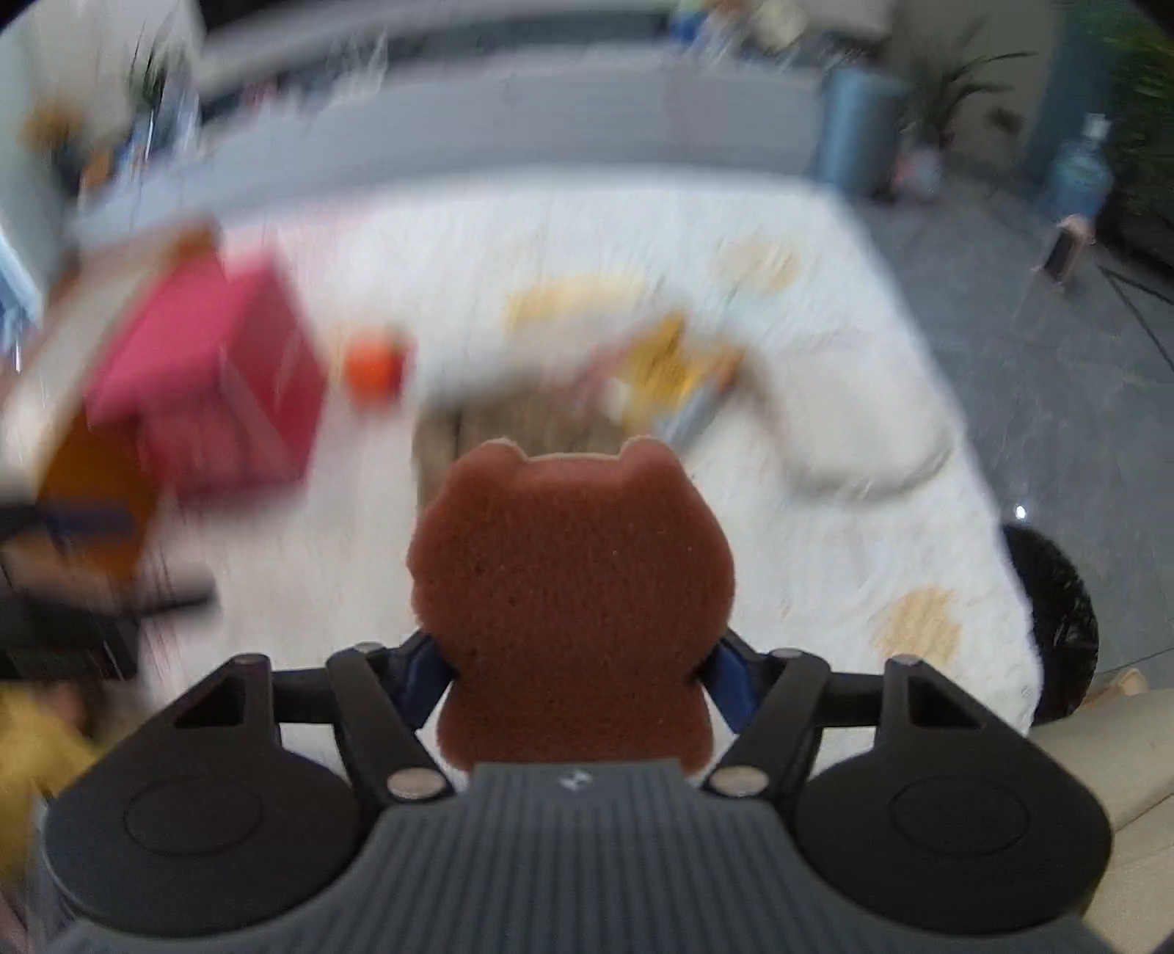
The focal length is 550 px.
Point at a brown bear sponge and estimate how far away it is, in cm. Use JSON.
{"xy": [572, 591], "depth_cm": 10.0}
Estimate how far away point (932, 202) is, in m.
1.314
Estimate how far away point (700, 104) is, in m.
1.319
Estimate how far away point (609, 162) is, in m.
1.483
